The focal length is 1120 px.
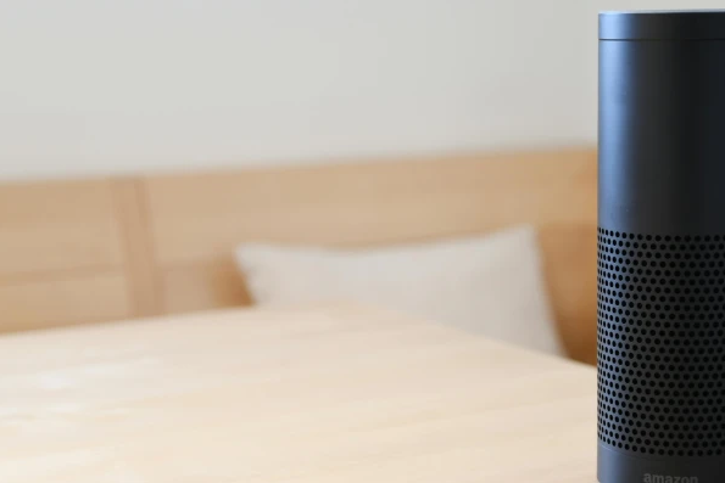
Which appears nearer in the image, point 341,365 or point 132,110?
point 341,365

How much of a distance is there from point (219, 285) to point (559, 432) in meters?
1.39

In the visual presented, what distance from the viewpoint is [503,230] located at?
7.66 feet

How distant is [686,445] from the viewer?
662mm

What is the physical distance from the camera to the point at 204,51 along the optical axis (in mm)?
2233

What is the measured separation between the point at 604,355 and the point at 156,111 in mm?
1644

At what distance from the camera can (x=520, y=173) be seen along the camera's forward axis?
7.80ft

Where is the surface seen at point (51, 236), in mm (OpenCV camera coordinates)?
(-553, -8, 2013)

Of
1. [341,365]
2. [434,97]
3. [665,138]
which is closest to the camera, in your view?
[665,138]

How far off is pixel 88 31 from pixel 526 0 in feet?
3.26

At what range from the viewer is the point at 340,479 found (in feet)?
2.45

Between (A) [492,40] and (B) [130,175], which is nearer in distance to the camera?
(B) [130,175]

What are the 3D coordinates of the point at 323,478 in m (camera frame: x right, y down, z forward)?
(-0.03, 0.16, 0.75)

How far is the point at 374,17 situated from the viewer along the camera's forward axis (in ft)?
7.82

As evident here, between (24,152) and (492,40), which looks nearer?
(24,152)

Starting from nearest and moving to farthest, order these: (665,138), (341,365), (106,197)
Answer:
(665,138) → (341,365) → (106,197)

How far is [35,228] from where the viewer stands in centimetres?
201

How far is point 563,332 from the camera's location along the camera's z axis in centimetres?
243

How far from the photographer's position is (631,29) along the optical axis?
65 cm

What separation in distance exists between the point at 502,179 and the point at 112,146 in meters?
0.80

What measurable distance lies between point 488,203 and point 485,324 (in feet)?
0.99

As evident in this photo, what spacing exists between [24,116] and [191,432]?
1.38 metres

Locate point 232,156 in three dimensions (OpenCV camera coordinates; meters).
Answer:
(-0.26, -0.17, 2.28)
